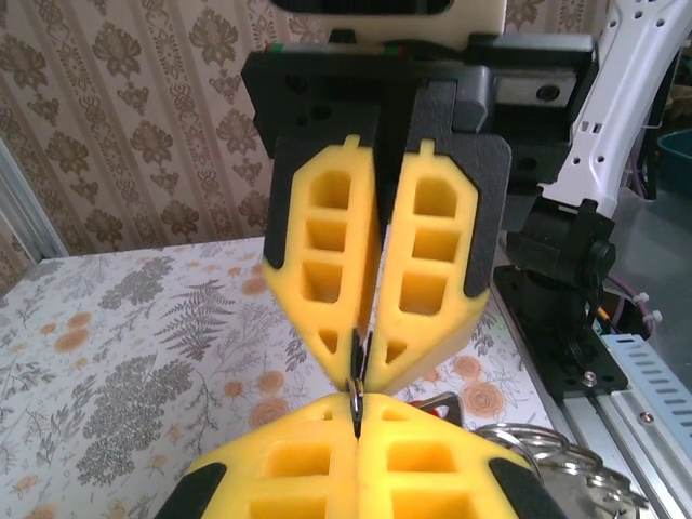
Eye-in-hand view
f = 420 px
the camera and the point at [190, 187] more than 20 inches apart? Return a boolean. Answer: true
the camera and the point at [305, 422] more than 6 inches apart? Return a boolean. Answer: false
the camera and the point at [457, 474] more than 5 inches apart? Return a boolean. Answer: false
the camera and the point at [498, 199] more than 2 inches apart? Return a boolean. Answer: true
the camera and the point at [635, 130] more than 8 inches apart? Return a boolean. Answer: true
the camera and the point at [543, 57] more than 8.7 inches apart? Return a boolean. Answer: false
